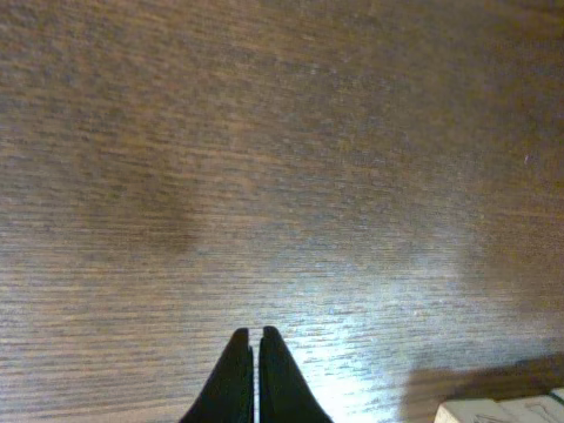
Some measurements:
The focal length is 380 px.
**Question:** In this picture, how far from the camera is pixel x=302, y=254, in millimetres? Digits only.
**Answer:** 125

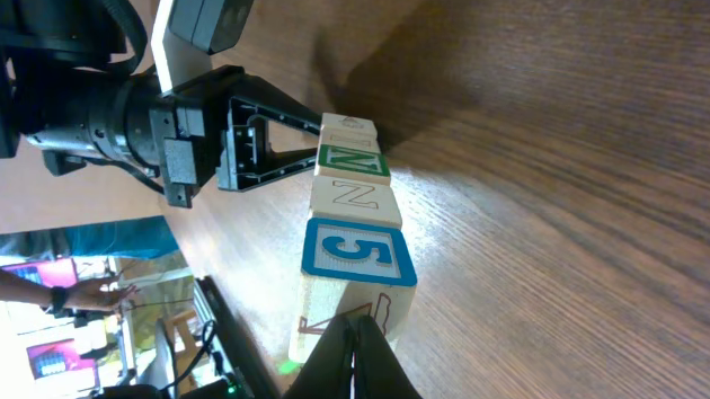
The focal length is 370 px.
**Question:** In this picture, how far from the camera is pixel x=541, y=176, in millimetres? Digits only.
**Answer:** 148

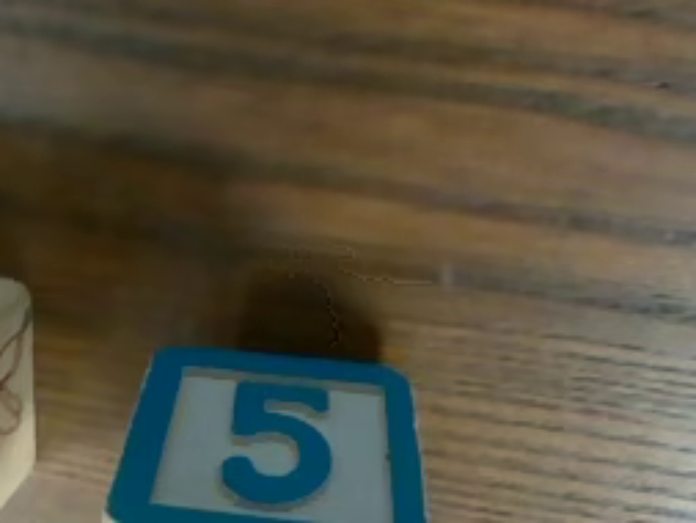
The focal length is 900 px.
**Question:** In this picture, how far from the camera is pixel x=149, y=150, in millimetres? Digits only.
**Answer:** 104

